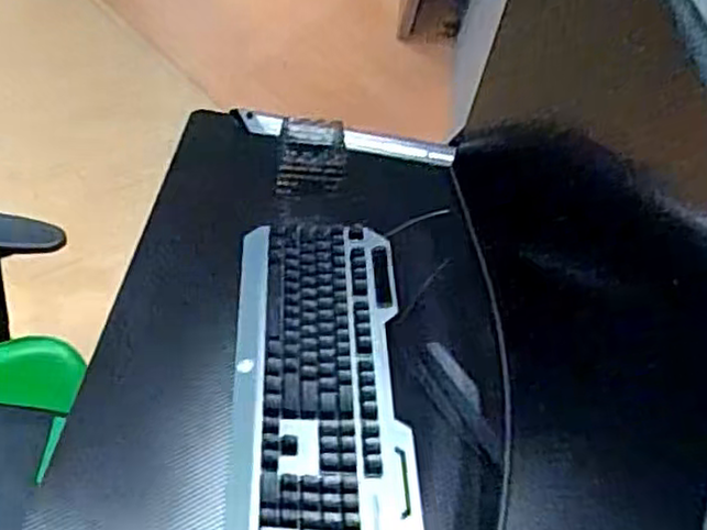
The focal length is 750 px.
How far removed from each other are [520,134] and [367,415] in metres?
0.585

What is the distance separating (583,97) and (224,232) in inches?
23.24

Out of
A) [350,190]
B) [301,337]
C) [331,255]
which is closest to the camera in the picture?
[301,337]

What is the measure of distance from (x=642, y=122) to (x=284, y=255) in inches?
23.82

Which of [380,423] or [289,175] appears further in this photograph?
[289,175]

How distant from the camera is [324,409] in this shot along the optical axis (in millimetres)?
781

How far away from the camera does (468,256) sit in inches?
37.36

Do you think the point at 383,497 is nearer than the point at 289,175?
Yes

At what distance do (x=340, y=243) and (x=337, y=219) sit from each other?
5.4 centimetres

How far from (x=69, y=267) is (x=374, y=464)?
1260mm

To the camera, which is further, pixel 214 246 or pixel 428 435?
pixel 214 246

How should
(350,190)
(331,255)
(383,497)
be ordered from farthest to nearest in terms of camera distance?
1. (350,190)
2. (331,255)
3. (383,497)

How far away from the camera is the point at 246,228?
101.1cm

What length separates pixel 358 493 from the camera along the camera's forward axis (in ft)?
2.339

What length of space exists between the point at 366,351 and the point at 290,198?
0.281 m

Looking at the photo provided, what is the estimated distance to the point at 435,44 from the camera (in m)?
2.649

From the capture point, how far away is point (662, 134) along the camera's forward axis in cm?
122.7

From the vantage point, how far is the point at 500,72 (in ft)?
4.050

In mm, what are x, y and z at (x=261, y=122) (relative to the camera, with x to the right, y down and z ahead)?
(-143, -211, 1131)

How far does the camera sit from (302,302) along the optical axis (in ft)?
2.866

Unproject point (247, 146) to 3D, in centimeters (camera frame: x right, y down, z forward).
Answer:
(-16.2, -17.5, 112.3)

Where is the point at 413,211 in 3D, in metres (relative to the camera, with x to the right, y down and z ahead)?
(0.067, -0.065, 0.998)

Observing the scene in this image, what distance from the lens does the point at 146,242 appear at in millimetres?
1017
